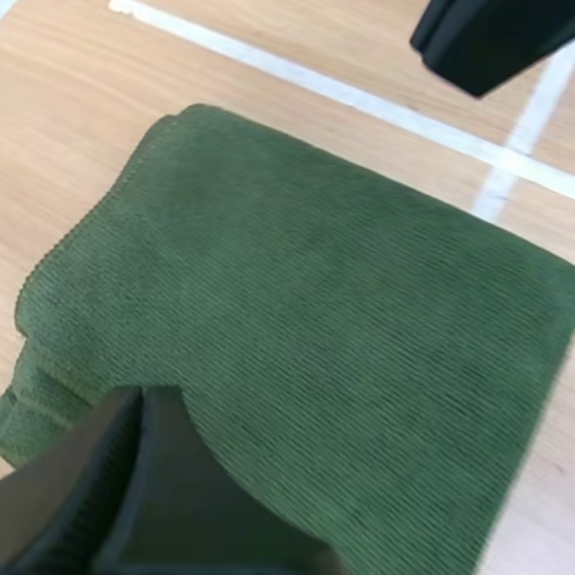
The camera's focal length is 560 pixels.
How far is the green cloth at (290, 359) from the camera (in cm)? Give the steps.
True size ~ 19.8 cm
Endpoints: (48, 255), (520, 458)
Size in the image = sqrt((520 - 48)**2 + (458 - 255)**2) = 514 px
Depth = focal length * true size / size in the image = 560 * 19.8 / 514 = 21.6 cm
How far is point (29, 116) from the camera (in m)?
0.316
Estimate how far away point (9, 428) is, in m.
0.236
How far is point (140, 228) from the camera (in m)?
0.245
